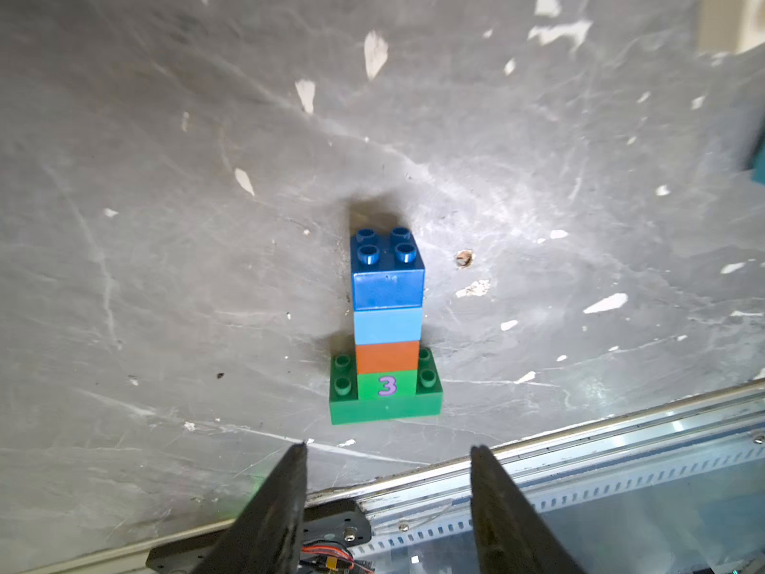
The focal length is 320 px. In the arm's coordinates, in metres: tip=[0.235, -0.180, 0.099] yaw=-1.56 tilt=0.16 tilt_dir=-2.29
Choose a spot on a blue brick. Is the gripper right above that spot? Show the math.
Blue brick: at (389, 280)
Where the gripper would land: (367, 319)
Gap right in the image ≈ 0.010 m
Gap up in the image ≈ 0.019 m
Image right, in the arm's axes = (cos(yaw), sin(yaw)) = (cos(-1.56), sin(-1.56)) = (0.011, -1.000)
Image up, in the arm's axes = (-sin(yaw), cos(yaw)) = (1.000, 0.011)
Move = gap right × image right + gap up × image up = 0.010 × (0.011, -1.000) + 0.019 × (1.000, 0.011) = (0.019, -0.010) m
Target = tip + move = (0.235, -0.180) + (0.019, -0.010) = (0.254, -0.190) m
Length of the move = √(0.019² + (-0.010)²) = 0.021 m
Lined up (within 0.02 m)? 0.021 ≥ 0.02, so no
